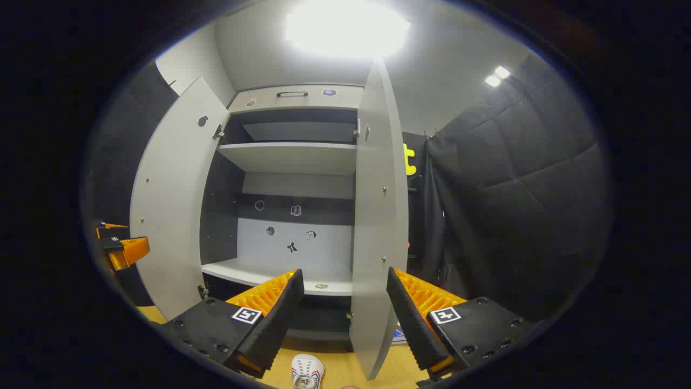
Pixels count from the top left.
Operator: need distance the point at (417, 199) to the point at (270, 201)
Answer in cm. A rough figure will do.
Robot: My estimate is 92 cm.
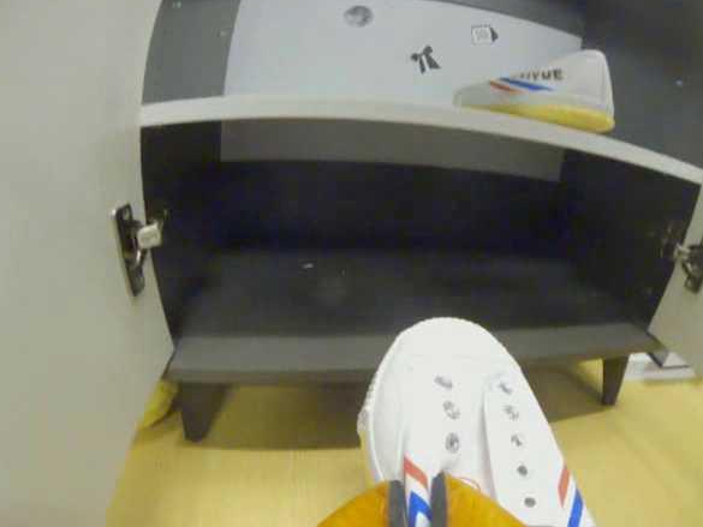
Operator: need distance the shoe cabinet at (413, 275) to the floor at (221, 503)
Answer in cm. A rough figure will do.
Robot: My estimate is 32 cm.
